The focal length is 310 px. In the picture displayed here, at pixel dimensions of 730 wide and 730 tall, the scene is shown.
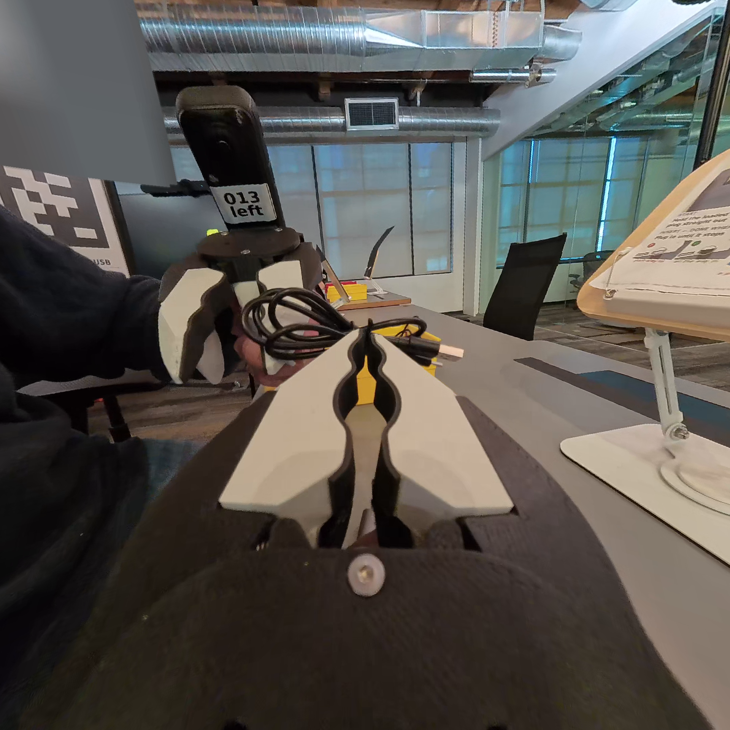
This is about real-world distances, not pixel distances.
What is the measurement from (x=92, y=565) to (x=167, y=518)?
28.3 cm

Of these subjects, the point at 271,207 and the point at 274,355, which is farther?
the point at 271,207

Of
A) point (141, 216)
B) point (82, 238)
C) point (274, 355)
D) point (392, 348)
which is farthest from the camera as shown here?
point (141, 216)

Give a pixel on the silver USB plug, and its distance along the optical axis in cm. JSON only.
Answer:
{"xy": [450, 351], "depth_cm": 15.1}

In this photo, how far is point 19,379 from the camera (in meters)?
0.350

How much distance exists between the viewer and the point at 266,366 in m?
0.149

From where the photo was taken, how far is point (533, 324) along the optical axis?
1212 millimetres

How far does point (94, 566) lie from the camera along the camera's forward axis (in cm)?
24.3

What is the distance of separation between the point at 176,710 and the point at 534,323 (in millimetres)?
1379

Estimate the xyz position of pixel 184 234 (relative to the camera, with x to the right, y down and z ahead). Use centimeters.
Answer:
(-201.8, -146.8, 343.2)

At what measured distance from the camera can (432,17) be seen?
2668 millimetres

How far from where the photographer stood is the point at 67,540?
228 millimetres

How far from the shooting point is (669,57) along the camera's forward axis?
2.996 m

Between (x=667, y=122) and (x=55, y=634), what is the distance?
725.5 cm

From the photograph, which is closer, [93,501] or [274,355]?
[274,355]

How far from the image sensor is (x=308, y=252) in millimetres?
216

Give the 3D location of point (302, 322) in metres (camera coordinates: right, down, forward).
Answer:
(-0.033, -0.022, 0.159)

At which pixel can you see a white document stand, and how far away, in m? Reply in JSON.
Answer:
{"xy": [632, 470], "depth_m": 0.316}

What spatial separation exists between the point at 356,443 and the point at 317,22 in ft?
11.940
